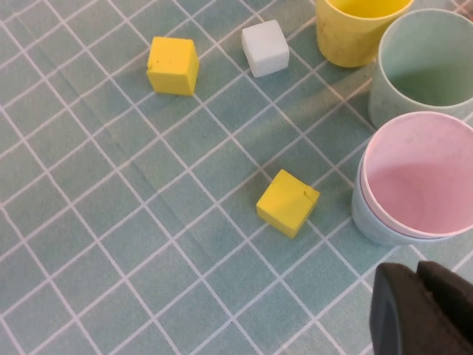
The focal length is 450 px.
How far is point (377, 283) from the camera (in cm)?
11.3
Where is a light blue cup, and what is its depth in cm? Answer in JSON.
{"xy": [424, 66], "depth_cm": 36.6}
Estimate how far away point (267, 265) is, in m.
0.358
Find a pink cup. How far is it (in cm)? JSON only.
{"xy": [417, 158], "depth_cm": 32.2}
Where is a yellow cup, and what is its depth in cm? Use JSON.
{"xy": [352, 26], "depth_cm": 33.2}
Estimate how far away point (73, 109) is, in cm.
41.3
